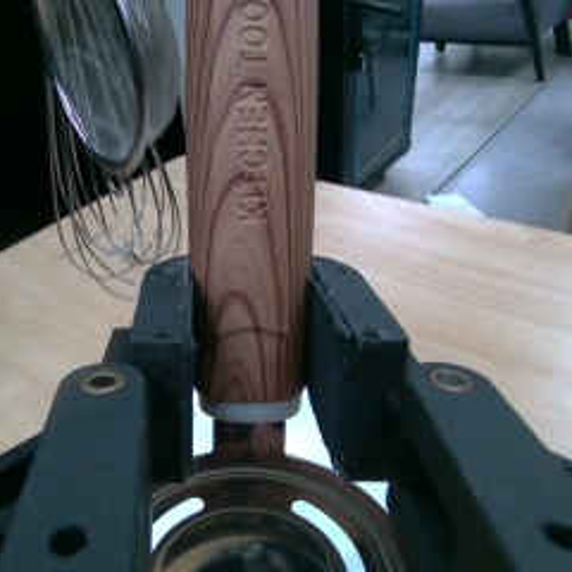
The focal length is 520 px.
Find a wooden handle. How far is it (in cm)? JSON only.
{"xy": [251, 36], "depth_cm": 8.7}
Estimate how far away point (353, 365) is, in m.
0.075
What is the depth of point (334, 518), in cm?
8.2
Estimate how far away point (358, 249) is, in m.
0.489
